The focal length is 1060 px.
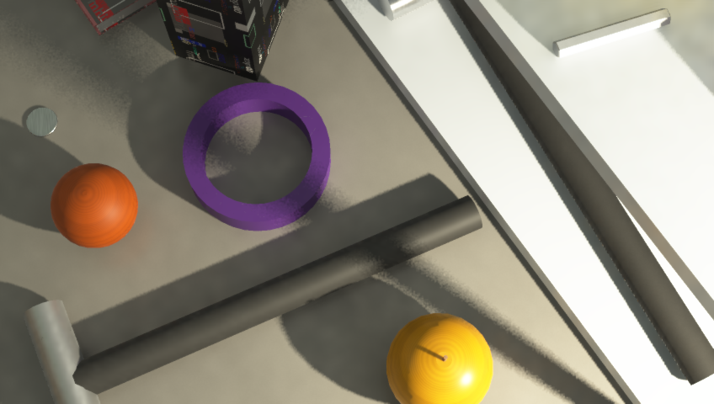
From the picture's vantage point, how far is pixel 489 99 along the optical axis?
2.448ft

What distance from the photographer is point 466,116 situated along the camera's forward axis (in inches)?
29.22

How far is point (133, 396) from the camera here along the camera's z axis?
70.0 centimetres

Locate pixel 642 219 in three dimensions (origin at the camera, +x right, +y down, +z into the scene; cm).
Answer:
(14.0, 0.8, 52.1)

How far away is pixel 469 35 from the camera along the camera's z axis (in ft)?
2.493

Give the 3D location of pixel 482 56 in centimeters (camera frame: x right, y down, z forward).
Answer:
(8.9, -10.3, 75.5)

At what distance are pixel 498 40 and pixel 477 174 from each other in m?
0.190

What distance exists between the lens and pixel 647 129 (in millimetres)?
526

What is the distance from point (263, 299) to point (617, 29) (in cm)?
29.3

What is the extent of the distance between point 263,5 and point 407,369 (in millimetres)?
257

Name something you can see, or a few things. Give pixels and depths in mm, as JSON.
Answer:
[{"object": "ball", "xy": [93, 205], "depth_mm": 679}, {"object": "hammer", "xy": [232, 310], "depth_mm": 691}, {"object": "coin", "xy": [42, 122], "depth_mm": 751}]

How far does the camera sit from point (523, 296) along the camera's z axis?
0.723 metres

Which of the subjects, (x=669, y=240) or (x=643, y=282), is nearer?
(x=669, y=240)

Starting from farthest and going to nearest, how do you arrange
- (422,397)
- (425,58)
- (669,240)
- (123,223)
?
(425,58) > (123,223) > (422,397) > (669,240)

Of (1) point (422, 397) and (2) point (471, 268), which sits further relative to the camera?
(2) point (471, 268)

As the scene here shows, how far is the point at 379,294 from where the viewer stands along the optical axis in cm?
72.2

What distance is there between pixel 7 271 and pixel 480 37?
0.362m

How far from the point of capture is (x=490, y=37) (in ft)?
2.406
